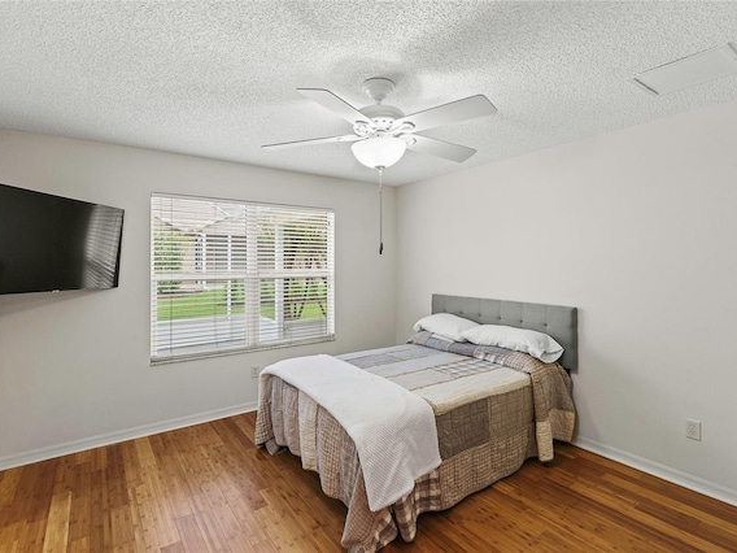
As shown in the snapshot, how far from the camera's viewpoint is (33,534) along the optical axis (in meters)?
2.12

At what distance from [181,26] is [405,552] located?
8.66 feet

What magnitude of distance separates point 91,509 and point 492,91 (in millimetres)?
3392

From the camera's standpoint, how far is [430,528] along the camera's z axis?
2123 millimetres

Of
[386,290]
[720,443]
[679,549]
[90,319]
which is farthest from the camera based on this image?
[386,290]

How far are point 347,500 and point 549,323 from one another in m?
2.13

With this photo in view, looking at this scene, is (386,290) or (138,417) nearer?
(138,417)

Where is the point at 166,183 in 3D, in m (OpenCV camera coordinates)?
(-1.76, -0.81, 3.43)

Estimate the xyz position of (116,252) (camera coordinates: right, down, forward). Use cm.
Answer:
(-204, -19, 317)

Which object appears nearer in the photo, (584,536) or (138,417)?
(584,536)

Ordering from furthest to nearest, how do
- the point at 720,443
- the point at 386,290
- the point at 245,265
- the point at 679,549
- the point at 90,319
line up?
the point at 386,290
the point at 245,265
the point at 90,319
the point at 720,443
the point at 679,549

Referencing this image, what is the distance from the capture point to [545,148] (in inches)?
129

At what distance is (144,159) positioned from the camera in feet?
10.9

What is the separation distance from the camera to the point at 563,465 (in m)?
2.77

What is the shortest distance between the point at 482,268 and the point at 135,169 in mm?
3245

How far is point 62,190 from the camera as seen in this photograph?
9.87 ft

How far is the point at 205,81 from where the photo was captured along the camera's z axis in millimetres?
2121

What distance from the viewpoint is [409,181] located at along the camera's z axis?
15.0 ft

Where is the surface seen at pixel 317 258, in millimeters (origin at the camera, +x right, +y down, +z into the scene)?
(-572, -196, 4358)

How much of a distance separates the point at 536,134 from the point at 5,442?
4488 millimetres

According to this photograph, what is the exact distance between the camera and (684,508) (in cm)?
226

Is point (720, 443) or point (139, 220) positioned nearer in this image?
point (720, 443)

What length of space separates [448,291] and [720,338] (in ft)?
7.49
